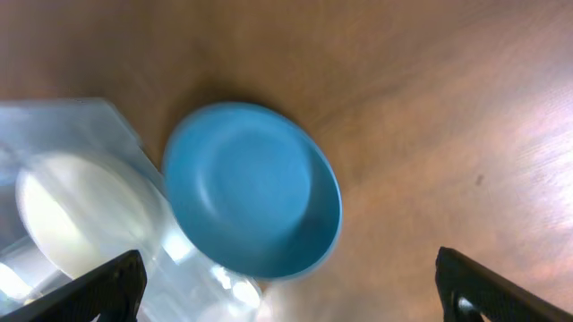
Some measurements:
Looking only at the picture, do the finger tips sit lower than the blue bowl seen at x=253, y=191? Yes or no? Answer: yes
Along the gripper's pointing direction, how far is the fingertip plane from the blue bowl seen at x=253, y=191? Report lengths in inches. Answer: roughly 9.4 inches
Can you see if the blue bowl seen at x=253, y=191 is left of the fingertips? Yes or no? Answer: yes
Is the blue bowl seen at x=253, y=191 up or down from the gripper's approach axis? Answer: down
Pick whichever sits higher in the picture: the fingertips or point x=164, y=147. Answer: point x=164, y=147
